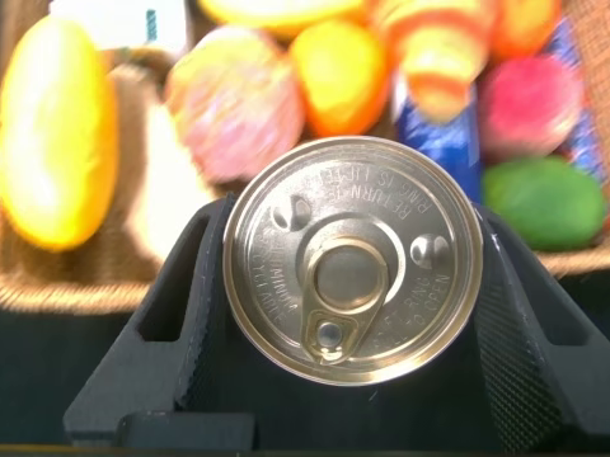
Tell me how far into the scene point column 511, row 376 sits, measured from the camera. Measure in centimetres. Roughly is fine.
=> 9
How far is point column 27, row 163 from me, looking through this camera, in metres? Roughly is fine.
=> 0.20
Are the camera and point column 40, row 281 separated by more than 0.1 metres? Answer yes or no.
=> Yes
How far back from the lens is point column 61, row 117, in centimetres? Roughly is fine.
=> 21
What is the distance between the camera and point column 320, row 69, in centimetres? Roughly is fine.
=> 24
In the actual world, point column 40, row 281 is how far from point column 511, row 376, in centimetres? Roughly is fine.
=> 24
